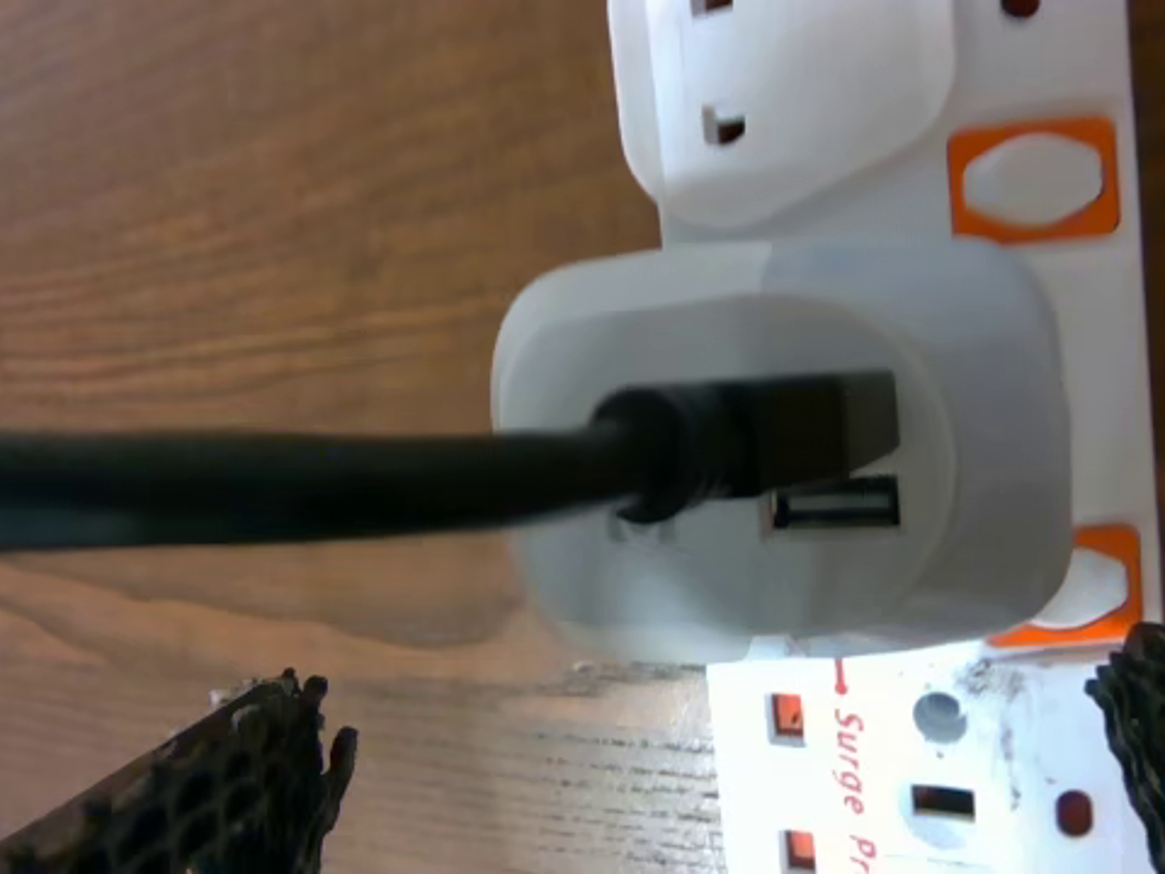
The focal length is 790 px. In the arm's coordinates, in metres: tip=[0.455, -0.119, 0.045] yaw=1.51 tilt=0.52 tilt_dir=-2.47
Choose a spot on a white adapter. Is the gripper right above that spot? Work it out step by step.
White adapter: at (712, 586)
Where the gripper would land: (753, 650)
Error right in the image ≈ 0.006 m, after correcting for the viewing angle (in raw pixels, the point is left of the landing spot)
Error up in the image ≈ 0.018 m
Image right, in the arm's axes = (cos(yaw), sin(yaw)) = (cos(1.51), sin(1.51)) = (0.061, 0.998)
Image up, in the arm's axes = (-sin(yaw), cos(yaw)) = (-0.998, 0.061)
Move = error right · image right + error up · image up = 0.006 · (0.061, 0.998) + 0.018 · (-0.998, 0.061) = (-0.018, 0.007) m
Target = tip + move = (0.455, -0.119) + (-0.018, 0.007) = (0.437, -0.112) m
Distance to move = √((-0.018)² + 0.007²) = 0.019 m
Lined up (within 0.02 m)? 0.019 < 0.02, so yes
